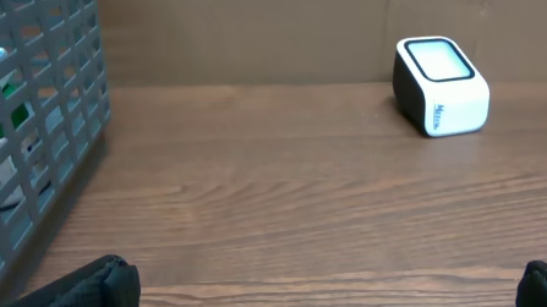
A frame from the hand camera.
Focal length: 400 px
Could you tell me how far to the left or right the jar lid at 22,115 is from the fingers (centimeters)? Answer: left: 21.0 cm
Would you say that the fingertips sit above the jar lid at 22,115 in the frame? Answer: no
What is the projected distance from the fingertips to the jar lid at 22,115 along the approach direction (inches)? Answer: roughly 7.2 in
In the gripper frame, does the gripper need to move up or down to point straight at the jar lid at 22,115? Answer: down
